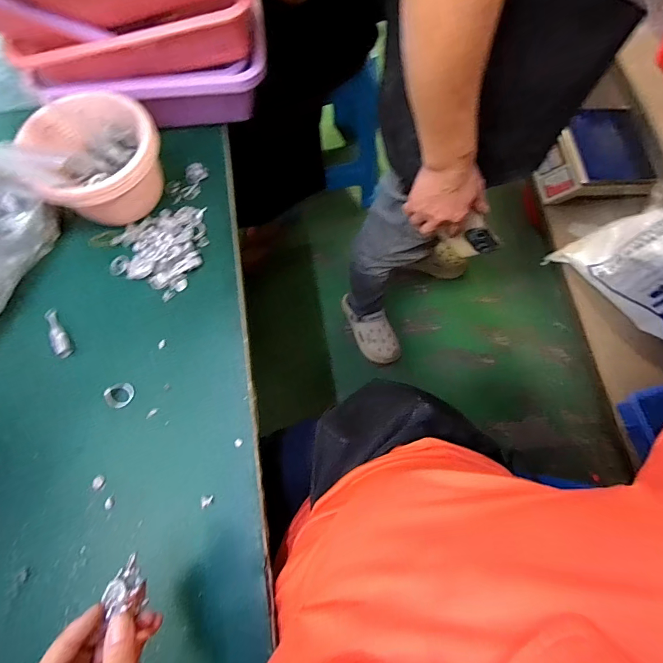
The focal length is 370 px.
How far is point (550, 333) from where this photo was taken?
4.040ft

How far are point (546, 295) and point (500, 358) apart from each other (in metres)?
0.274

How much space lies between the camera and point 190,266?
18.50 inches

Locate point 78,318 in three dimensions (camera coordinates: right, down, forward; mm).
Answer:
(-312, -17, 458)

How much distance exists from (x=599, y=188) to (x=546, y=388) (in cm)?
58.8

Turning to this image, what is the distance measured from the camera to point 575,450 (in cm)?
105.6

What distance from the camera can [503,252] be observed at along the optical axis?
4.122ft

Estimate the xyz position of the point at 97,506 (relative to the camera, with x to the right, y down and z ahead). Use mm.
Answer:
(-246, 184, 391)

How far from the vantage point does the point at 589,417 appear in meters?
1.106

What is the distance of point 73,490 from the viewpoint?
1.300ft

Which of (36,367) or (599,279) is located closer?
(36,367)

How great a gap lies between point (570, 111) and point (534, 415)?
0.893 m

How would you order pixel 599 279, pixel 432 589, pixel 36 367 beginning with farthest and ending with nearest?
1. pixel 599 279
2. pixel 36 367
3. pixel 432 589

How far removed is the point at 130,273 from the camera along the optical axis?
469 millimetres

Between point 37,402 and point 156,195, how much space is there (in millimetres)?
283

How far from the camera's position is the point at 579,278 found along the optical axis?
39.68 inches

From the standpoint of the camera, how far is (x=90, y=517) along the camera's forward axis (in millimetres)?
387

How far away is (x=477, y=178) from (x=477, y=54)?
0.567 feet

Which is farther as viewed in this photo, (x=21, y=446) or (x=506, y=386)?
(x=506, y=386)

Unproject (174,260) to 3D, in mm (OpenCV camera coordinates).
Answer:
(-200, -90, 472)

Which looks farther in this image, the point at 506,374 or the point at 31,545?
the point at 506,374

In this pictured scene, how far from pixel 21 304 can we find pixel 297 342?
2.985 feet

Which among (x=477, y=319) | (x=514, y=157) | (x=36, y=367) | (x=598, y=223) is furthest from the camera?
(x=477, y=319)
